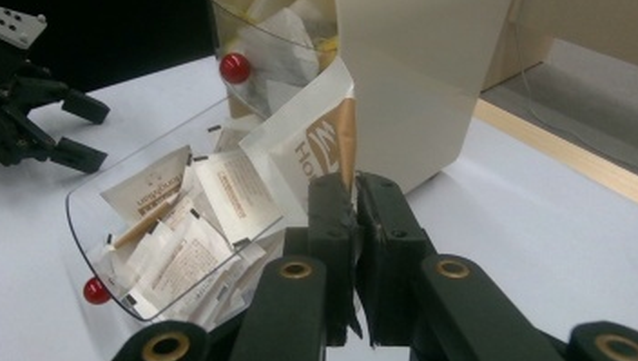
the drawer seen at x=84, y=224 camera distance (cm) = 25.1
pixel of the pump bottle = Pump bottle not found
